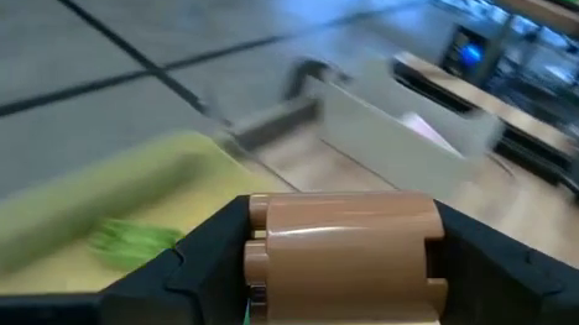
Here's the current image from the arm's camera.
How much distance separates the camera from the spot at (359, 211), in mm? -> The spot at (359, 211) sits about 97 millimetres away.
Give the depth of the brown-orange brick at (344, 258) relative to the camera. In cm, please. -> The brown-orange brick at (344, 258) sits about 9.1 centimetres away.
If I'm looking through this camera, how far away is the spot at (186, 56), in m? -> 2.313 metres or so.
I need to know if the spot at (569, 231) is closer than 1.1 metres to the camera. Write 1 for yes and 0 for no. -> 1
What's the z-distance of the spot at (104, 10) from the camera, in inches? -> 99.4 inches.
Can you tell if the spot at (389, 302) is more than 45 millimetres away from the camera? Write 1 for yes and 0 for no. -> 1
